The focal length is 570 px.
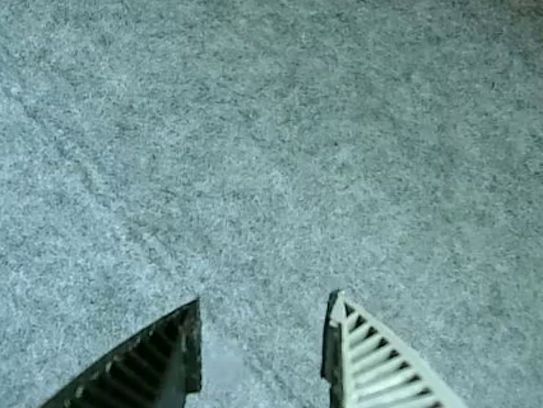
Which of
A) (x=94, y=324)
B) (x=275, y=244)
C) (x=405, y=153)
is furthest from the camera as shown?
(x=405, y=153)

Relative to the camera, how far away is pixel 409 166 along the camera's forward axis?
0.735ft

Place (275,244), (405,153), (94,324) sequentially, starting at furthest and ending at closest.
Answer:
(405,153) → (275,244) → (94,324)

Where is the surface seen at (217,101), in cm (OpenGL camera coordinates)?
(-2.0, 3.8, -21.4)

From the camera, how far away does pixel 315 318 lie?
19.6 cm

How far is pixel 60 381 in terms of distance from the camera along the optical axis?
0.172m

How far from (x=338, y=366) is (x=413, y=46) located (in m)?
0.171

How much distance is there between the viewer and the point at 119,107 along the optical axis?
0.205 metres

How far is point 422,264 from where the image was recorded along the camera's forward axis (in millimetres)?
212

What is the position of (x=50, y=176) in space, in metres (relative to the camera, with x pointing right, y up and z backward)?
(-0.075, 0.009, -0.191)

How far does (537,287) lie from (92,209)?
0.164m

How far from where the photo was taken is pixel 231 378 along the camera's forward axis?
18.4 cm

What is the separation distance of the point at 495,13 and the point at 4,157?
207 millimetres

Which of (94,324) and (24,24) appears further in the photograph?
(24,24)

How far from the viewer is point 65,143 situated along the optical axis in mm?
196

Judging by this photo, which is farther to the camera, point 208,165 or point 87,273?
point 208,165

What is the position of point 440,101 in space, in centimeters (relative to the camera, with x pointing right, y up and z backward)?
(6.7, 4.0, -23.7)

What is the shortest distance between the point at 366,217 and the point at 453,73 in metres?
0.075

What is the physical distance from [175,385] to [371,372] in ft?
0.123

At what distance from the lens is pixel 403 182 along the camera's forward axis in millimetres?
221

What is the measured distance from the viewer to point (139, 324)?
0.183m

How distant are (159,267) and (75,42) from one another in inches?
3.48

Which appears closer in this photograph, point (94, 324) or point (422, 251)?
point (94, 324)
